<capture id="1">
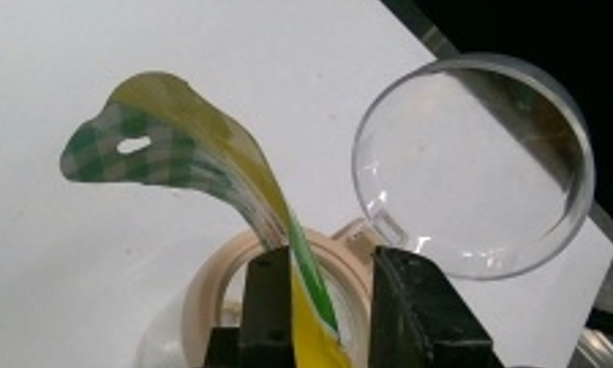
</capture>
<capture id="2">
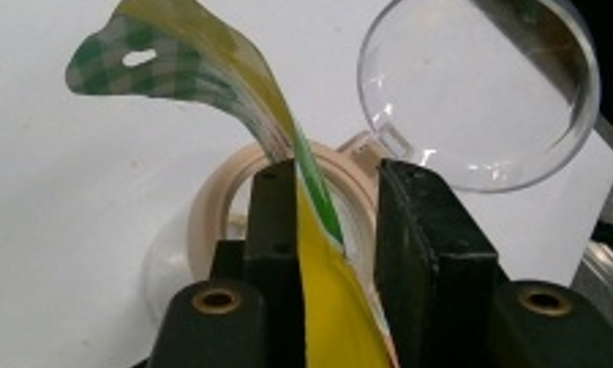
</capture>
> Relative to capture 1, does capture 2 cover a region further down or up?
Down.
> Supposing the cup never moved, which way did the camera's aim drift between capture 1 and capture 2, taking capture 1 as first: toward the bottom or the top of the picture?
The bottom.
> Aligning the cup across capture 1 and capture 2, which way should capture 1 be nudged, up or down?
Up.
